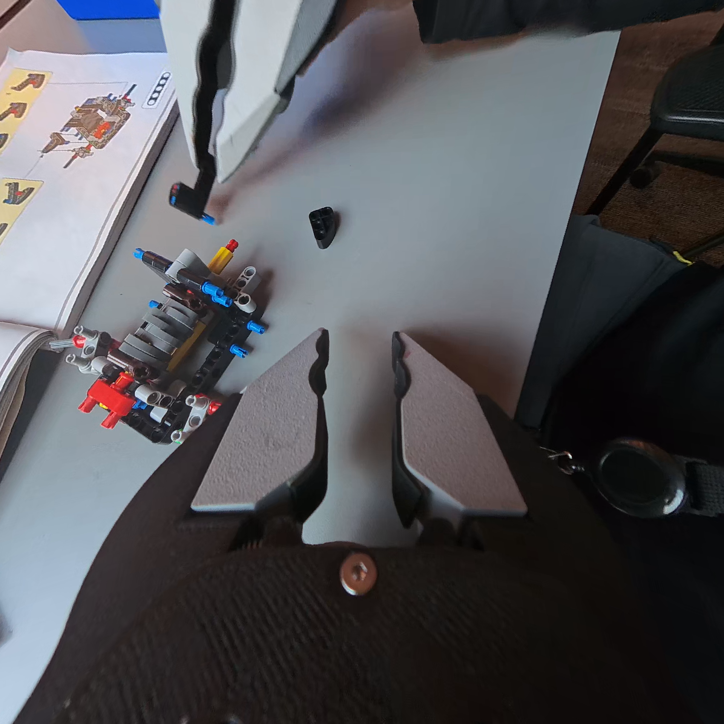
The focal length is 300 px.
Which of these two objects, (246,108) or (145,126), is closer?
(246,108)

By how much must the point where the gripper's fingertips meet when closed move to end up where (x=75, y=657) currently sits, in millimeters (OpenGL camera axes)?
(-41, -58, 108)

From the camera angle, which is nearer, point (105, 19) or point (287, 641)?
point (287, 641)

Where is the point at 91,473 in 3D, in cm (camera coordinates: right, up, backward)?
(-14.3, -5.9, -16.0)

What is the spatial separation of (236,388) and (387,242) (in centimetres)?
12.2

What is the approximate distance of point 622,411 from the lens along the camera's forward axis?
6.69 inches

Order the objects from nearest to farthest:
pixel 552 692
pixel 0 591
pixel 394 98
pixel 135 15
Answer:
pixel 552 692 < pixel 0 591 < pixel 394 98 < pixel 135 15

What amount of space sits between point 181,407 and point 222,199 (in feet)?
0.475

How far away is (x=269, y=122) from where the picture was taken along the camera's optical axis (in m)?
0.170

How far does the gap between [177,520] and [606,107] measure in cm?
161.8

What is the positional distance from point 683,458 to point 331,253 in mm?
191

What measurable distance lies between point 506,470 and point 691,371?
0.497 feet

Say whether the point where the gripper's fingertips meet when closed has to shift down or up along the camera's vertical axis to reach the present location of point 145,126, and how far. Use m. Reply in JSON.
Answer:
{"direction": "up", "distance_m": 0.167}

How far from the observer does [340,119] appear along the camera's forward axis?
0.721 feet

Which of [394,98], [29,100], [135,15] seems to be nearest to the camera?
[394,98]

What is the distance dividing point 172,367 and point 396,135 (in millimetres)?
208

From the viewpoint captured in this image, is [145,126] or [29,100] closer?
[145,126]

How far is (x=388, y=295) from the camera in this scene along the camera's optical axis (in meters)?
0.173

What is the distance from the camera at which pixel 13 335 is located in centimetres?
17.3

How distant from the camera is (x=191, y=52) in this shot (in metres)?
0.152

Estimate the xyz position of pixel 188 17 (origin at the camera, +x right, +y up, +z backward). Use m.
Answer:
(-0.082, 0.164, -0.144)

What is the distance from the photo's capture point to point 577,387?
0.221 metres

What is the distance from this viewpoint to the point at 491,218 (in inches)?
7.10

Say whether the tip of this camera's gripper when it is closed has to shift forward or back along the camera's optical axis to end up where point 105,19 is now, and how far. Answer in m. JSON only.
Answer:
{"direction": "forward", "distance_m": 0.148}

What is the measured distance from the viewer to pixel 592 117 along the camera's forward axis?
7.63 inches

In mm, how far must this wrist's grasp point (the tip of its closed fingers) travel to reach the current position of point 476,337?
61

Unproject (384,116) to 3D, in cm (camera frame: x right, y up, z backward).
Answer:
(1.6, 17.4, -21.5)
